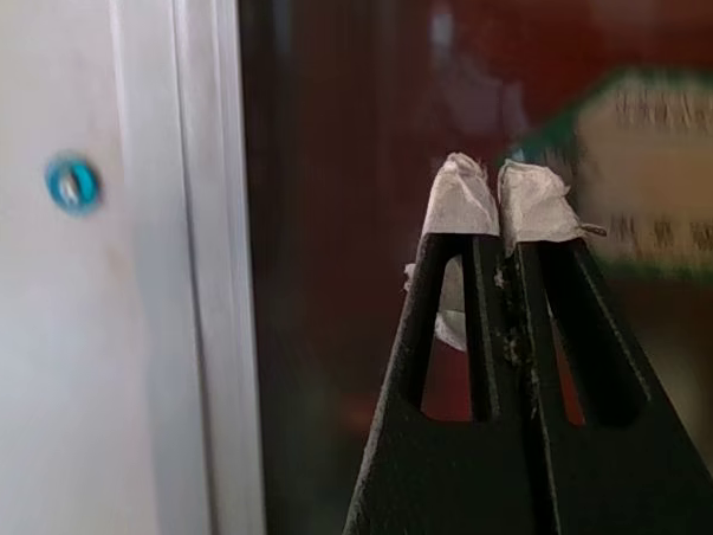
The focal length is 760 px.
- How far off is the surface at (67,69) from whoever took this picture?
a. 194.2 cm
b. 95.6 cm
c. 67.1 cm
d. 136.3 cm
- c.
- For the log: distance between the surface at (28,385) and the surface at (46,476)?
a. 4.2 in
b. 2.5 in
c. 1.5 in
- a.
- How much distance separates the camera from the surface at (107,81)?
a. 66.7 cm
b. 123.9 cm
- a.
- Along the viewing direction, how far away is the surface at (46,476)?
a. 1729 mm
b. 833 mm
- b.
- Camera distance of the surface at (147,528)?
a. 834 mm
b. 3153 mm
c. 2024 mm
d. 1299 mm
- a.
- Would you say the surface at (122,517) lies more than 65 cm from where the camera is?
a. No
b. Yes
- b.
